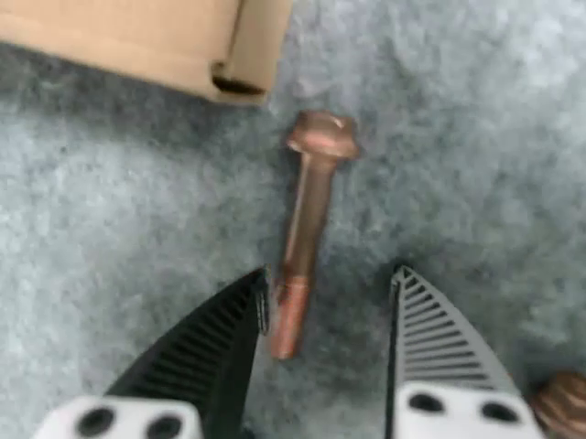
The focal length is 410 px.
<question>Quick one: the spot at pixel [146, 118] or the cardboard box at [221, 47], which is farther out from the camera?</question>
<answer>spot at pixel [146, 118]</answer>
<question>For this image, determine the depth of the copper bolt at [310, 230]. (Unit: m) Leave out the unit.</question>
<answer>0.113</answer>
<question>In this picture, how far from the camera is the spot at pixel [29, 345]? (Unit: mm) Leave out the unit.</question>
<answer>151</answer>
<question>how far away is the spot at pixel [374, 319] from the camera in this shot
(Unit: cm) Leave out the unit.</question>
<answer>12.2</answer>
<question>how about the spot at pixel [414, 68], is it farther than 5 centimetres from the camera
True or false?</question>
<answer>true</answer>
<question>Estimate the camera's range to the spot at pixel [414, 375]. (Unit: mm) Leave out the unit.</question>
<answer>83</answer>
